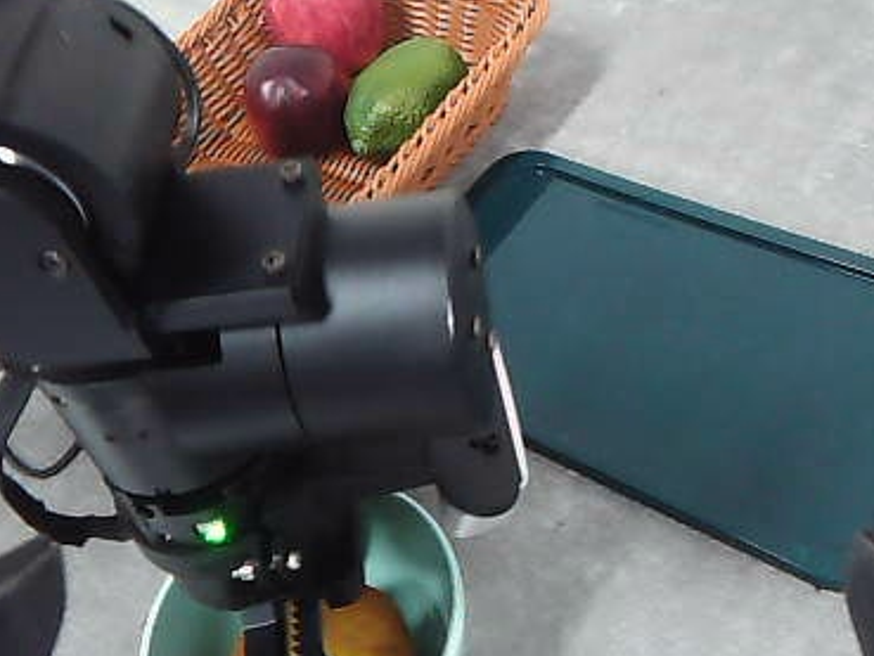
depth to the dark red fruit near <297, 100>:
57.3 cm
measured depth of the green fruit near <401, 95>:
55.9 cm
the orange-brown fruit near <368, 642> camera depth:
38.3 cm
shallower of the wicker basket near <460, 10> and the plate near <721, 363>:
the plate
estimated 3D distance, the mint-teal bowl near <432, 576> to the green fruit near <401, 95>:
26.4 cm
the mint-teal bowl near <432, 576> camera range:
40.5 cm
